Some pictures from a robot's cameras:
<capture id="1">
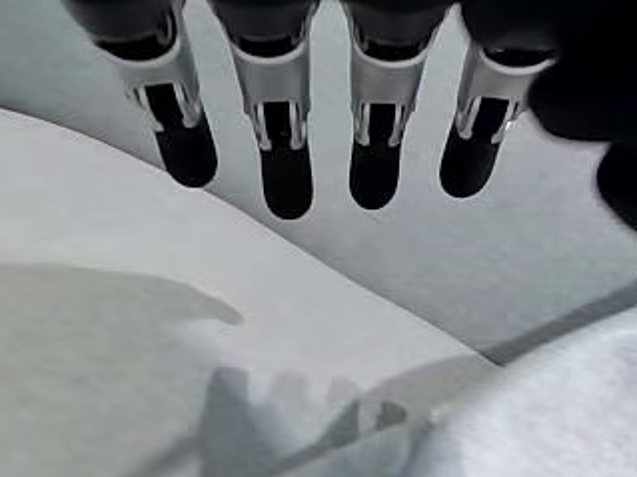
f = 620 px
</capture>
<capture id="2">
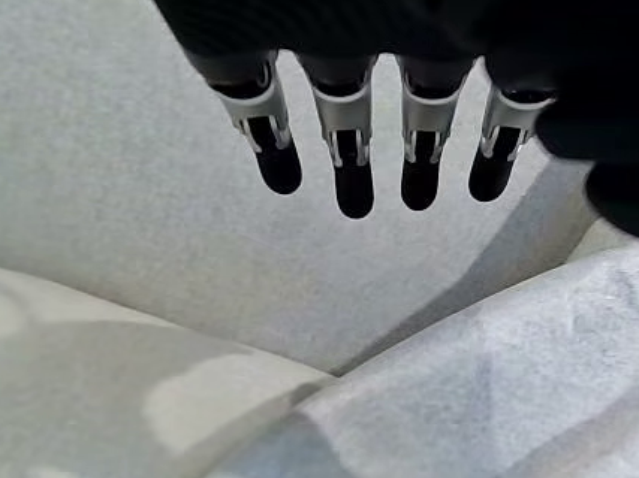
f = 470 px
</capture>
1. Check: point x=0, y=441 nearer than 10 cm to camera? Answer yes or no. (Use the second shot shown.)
no
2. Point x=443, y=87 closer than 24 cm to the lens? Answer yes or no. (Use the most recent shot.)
yes
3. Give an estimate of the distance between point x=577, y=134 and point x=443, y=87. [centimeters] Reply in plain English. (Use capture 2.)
Best guess: 6.8 cm.
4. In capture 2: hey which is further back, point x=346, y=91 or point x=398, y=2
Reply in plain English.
Probably point x=346, y=91.
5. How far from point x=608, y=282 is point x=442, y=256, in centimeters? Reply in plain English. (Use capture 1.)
~10.1 cm
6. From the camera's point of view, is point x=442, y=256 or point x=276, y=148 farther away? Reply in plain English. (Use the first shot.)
I think point x=442, y=256.
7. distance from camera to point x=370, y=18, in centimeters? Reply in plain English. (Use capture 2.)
Maybe 6.7 cm.
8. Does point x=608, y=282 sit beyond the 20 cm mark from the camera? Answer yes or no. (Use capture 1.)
yes
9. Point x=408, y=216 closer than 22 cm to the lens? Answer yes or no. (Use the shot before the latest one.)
no
